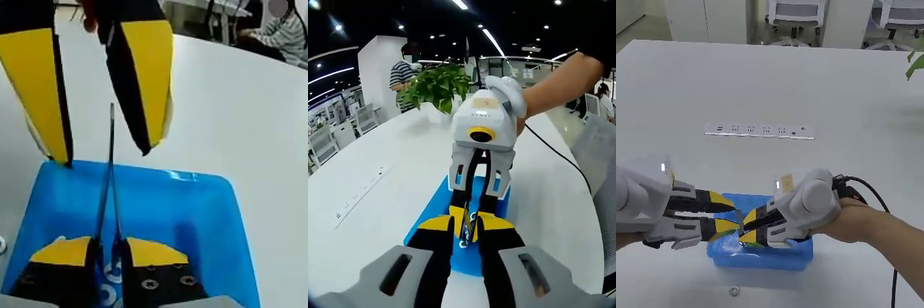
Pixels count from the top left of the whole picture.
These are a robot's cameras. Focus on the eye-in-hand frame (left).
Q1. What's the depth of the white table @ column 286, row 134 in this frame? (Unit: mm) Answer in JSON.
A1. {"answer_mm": 336}

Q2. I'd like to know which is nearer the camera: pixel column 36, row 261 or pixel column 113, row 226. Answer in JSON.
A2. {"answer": "pixel column 36, row 261"}

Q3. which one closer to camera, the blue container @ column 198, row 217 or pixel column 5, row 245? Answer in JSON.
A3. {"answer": "pixel column 5, row 245"}

